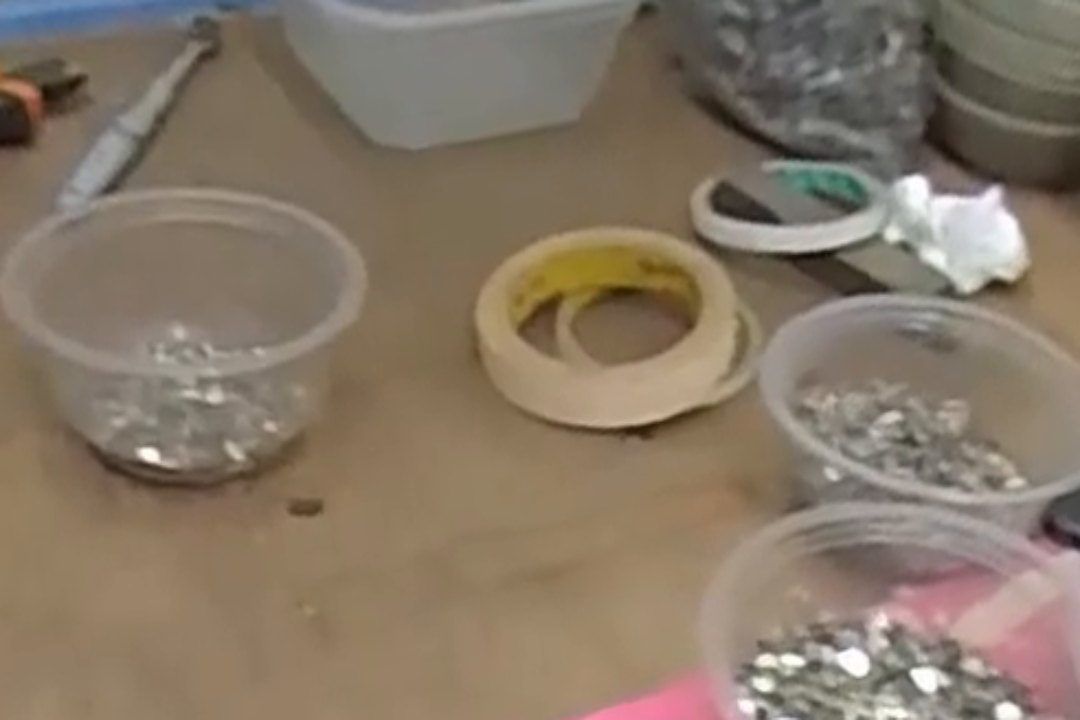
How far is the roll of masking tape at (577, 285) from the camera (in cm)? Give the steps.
Edges: (474, 329), (757, 329)
Real size ≈ 11.3 cm
Apparent size = 757 - 474 = 283 px
Focal length ≈ 1610 px
Depth = focal length · real size / apparent size = 1610 · 11.3 / 283 = 64.3 cm
